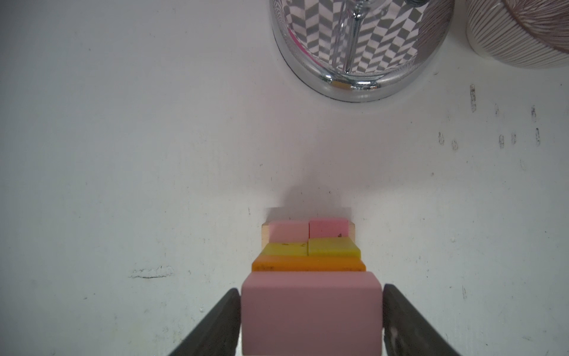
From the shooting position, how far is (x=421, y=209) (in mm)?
173

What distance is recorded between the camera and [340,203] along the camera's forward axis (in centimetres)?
17.3

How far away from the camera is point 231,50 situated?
17.6cm

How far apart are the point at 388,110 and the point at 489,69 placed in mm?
93

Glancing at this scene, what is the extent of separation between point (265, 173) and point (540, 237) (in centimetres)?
24.5

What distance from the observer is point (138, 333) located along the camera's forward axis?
176 millimetres

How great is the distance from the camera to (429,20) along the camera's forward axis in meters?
0.156

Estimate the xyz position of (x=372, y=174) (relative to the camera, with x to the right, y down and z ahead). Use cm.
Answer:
(5.8, -1.3, 17.3)

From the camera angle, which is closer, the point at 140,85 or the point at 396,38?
the point at 396,38

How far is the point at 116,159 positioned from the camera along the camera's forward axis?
0.581 feet

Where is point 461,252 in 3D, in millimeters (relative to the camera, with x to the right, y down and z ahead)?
(134, 50, 172)

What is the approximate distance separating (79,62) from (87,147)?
0.234 ft

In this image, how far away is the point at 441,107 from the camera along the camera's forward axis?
0.567 feet

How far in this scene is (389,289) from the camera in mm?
83

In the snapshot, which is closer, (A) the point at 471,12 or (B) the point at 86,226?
(A) the point at 471,12

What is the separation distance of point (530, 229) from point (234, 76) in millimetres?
287

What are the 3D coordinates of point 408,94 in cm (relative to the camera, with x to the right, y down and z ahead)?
(8.9, -7.9, 17.3)

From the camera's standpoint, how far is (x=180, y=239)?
176 millimetres

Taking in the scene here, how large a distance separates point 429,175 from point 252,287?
0.166 meters

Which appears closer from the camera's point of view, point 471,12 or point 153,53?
point 471,12

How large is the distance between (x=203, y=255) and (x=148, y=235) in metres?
0.052
